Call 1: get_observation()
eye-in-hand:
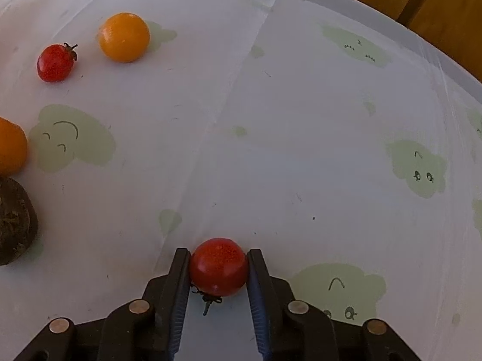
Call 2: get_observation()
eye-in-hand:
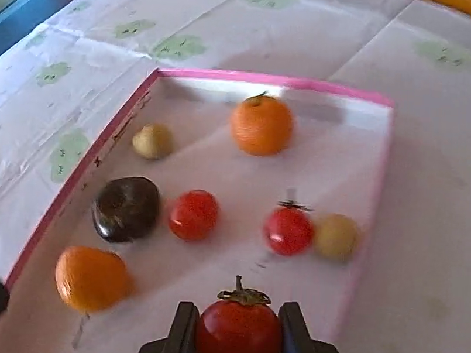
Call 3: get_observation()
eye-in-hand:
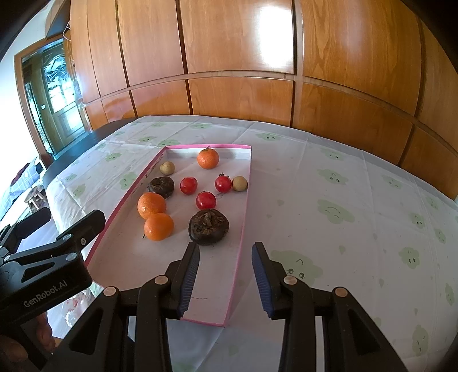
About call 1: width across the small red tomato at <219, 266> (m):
0.026
